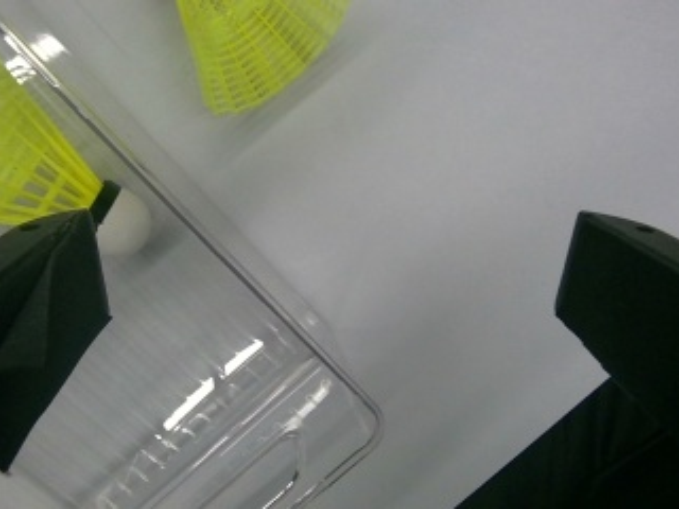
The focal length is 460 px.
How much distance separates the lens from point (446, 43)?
0.664 ft

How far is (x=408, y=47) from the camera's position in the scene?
19.9cm

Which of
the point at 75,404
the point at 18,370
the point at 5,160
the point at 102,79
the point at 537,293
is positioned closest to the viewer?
the point at 18,370

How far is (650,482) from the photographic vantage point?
0.31 m

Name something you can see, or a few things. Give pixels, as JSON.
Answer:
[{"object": "clear tray", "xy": [287, 423]}]

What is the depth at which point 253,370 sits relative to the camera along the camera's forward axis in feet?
0.70

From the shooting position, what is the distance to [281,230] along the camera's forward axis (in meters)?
0.20

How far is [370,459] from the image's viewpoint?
0.24 meters

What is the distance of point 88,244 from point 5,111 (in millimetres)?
85

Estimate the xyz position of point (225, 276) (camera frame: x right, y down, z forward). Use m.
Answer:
(-0.051, 0.010, 0.202)

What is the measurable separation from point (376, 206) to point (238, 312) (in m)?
0.08

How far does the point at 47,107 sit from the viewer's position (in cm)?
17.4

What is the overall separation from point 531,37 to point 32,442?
11.38 inches

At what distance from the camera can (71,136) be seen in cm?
17.8

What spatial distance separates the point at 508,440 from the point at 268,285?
15.5 centimetres

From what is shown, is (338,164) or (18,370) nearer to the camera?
(18,370)

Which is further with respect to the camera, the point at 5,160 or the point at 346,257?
the point at 346,257

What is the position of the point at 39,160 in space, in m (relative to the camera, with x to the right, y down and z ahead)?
(-0.097, -0.031, 0.143)
